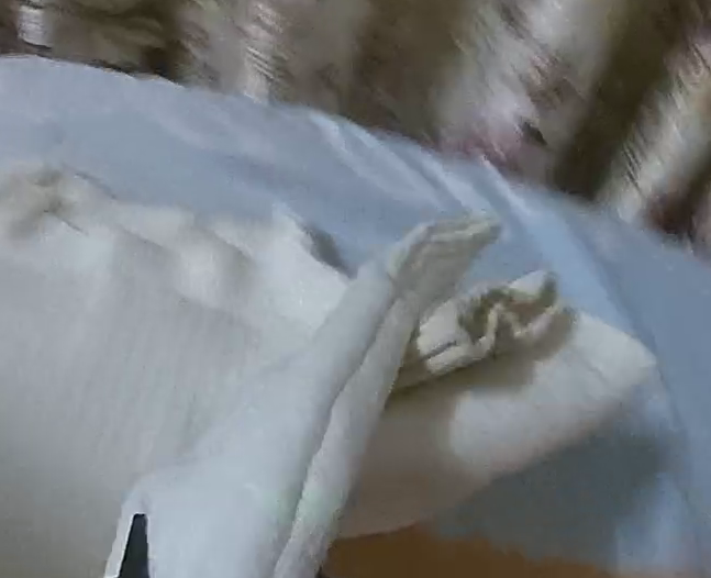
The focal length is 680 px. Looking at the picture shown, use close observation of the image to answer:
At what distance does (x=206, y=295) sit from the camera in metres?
0.263

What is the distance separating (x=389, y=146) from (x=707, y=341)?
212 mm

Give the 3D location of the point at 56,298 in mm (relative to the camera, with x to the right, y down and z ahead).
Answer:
(-114, 2, 244)

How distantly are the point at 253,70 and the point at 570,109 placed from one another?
0.827ft

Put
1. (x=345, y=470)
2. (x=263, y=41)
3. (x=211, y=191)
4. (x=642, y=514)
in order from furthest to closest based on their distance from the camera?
(x=263, y=41), (x=211, y=191), (x=642, y=514), (x=345, y=470)

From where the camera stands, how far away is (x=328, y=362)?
0.126m

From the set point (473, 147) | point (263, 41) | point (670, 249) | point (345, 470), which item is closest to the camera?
point (345, 470)

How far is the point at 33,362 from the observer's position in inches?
8.76

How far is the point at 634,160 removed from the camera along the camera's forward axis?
56.2cm

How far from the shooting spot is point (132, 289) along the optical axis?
0.835 ft

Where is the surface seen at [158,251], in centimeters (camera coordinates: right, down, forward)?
(-8.0, -1.6, 27.2)

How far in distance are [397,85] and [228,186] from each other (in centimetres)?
33.3

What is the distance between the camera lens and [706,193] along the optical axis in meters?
0.561

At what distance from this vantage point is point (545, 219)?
37.2 centimetres

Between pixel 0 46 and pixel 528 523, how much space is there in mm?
677

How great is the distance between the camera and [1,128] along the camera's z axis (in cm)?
31.6

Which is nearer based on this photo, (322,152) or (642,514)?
(642,514)

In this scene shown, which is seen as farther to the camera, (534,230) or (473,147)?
(473,147)

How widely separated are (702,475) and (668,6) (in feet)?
1.278

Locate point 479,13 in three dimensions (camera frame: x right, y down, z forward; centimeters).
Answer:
(11.1, -22.9, 53.1)

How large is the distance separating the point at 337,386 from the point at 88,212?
20.0 cm

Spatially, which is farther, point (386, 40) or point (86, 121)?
point (386, 40)

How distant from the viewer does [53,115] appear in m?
0.331
